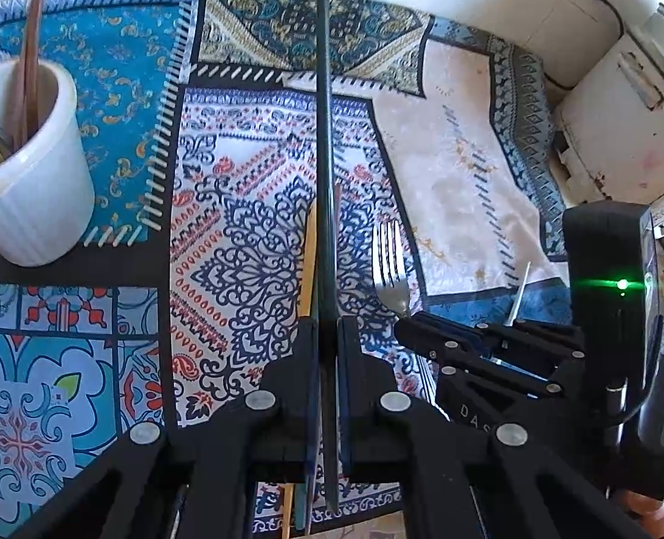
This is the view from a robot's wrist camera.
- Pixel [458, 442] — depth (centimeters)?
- Maybe 7.3 cm.
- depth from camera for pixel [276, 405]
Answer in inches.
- The depth is 3.2 in.
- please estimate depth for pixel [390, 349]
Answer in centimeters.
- Maybe 23.3 cm.
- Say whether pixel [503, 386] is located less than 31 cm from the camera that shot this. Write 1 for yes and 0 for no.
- 1
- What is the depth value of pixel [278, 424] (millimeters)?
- Approximately 79 mm.
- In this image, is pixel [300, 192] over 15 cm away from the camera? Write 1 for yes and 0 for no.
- 1
